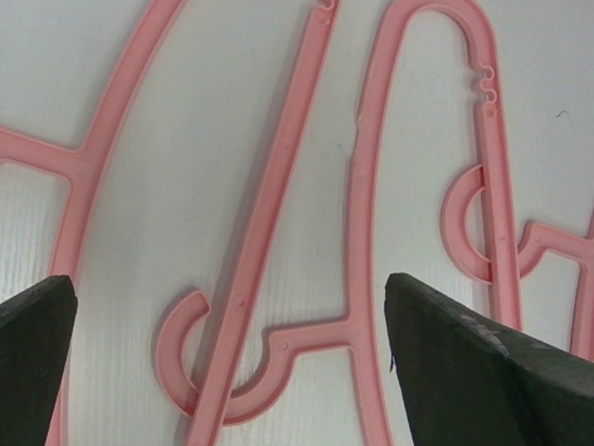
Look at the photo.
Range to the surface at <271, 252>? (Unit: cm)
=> 31.3 cm
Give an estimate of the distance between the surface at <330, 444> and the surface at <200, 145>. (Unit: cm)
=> 18.9 cm
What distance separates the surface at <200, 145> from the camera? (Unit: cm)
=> 30.1 cm
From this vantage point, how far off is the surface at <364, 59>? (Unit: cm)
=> 33.9 cm
